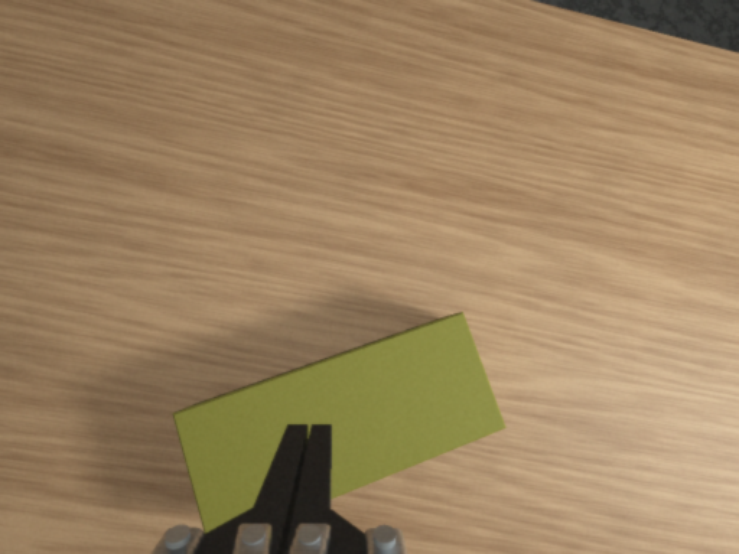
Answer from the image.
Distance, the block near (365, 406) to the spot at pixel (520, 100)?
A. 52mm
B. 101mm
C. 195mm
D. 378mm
C
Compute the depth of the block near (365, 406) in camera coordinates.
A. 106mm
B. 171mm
B
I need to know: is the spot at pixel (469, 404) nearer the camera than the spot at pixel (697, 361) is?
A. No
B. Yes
B
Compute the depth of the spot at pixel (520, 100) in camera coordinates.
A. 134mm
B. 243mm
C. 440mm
B
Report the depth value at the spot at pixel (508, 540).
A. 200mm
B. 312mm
A
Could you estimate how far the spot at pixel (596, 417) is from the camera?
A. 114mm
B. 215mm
B
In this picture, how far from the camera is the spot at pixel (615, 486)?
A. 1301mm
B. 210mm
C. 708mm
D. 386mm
B
